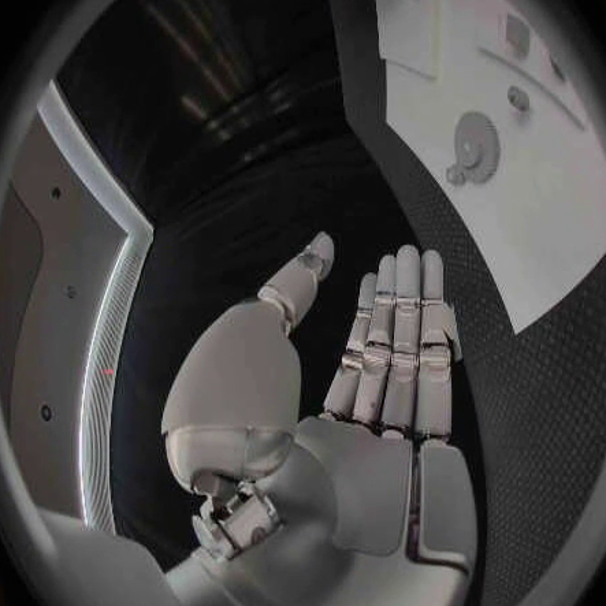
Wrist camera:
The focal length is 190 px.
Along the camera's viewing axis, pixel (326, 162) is 1.041 m out.
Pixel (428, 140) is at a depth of 0.183 m.
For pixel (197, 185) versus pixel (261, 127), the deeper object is pixel (197, 185).
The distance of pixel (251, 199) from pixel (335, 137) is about 0.681 m.
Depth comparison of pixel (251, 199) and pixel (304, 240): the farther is pixel (251, 199).
